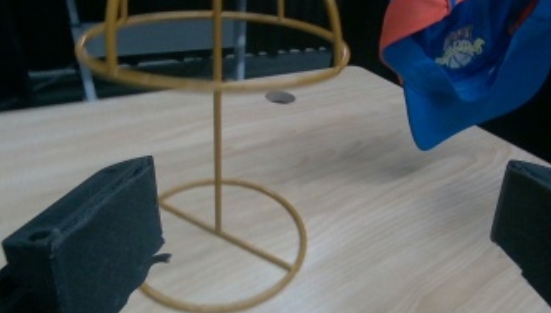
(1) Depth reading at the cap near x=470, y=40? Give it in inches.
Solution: Around 13.2 in.
